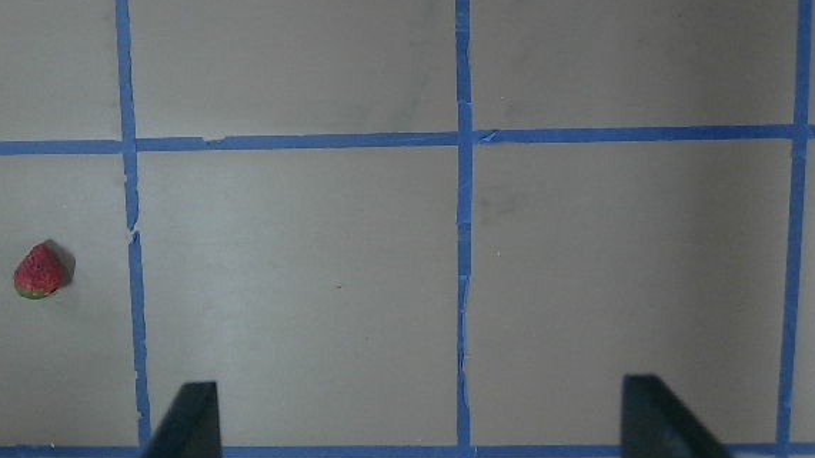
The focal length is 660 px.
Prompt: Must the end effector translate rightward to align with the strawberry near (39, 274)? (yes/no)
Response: No.

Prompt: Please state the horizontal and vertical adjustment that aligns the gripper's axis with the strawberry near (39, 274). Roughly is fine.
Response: Left: 0.25 m / down: 0.06 m.

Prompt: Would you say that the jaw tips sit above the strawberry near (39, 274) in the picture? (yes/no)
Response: No.

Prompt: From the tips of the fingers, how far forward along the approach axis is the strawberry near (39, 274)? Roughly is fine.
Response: About 0.30 m.

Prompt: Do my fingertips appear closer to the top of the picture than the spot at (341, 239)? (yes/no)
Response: No.

